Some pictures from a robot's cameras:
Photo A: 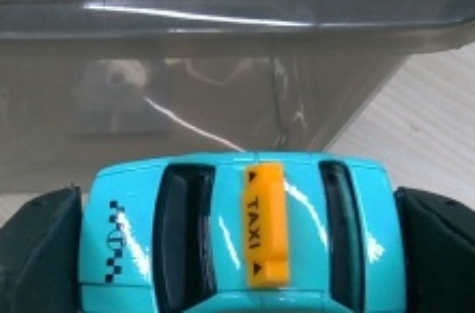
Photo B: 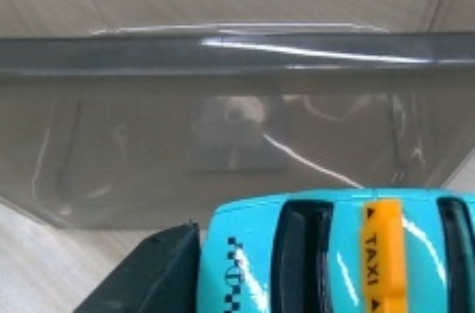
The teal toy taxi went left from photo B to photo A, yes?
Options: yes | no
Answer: yes
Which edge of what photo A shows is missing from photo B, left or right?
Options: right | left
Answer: right
